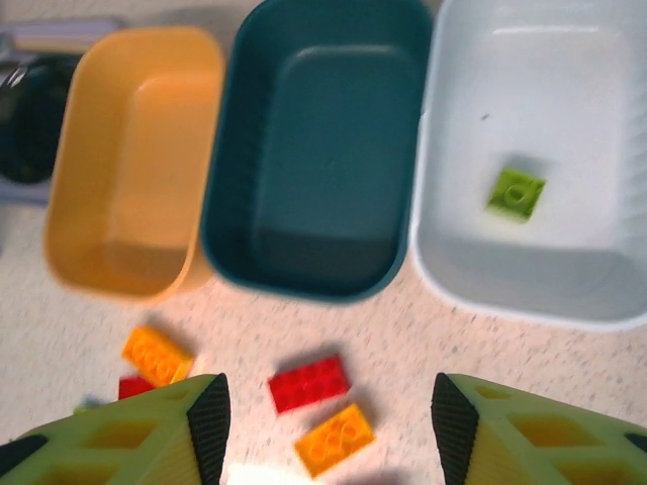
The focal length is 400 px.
Determine if the end effector, advanced 100 mm along its pointing direction, would still be short of the small green brick. Write 1 for yes and 0 for no.
1

Tell me which way, left or right, the TCP should go for the small green brick.
right

